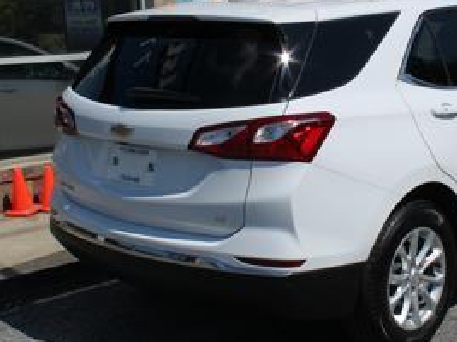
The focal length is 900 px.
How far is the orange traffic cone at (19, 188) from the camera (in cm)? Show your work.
Opposite edges: (18, 166), (10, 217)
True size ≈ 41.4 cm
Size in the image = sqrt((18 - 10)^2 + (217 - 166)^2) = 52 px
Depth = focal length * true size / size in the image = 900 * 41.4 / 52 = 716.5 cm
